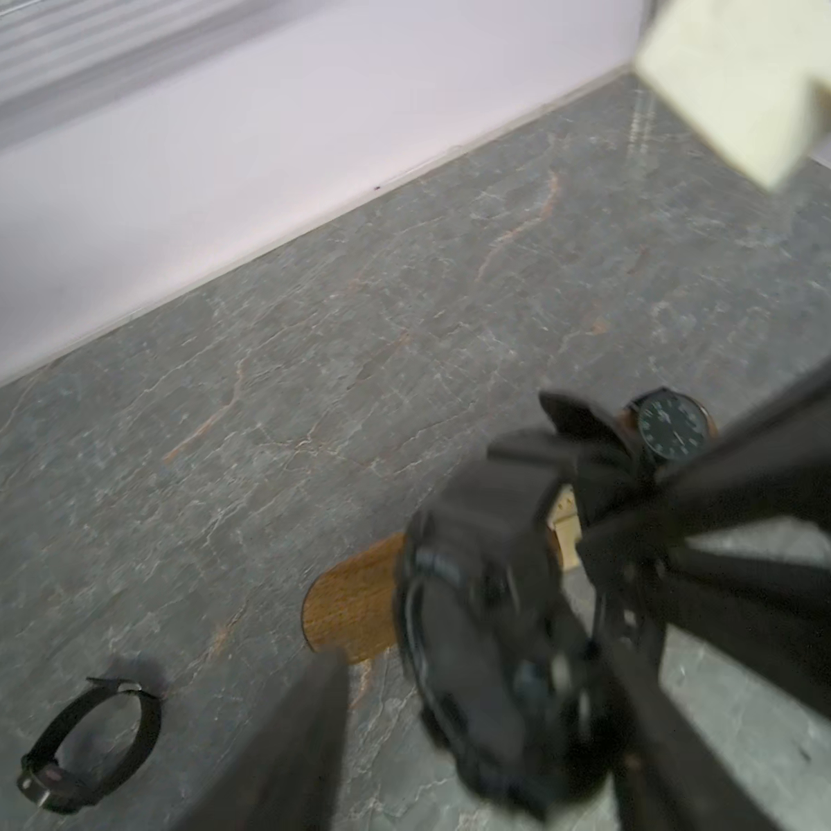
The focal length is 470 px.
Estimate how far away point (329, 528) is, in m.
0.36
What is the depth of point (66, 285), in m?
0.50
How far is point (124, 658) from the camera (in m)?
0.34
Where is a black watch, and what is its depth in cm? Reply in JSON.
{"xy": [53, 789], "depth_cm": 27.4}
